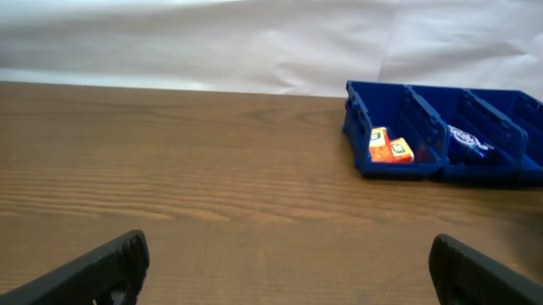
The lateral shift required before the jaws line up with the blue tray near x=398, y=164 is 0.132 m to the right.
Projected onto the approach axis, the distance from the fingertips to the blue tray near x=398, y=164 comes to 0.261 m.
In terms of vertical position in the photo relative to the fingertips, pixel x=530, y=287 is further down.
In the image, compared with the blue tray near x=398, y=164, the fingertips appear lower.
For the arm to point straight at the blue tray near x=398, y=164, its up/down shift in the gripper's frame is 0.118 m down.
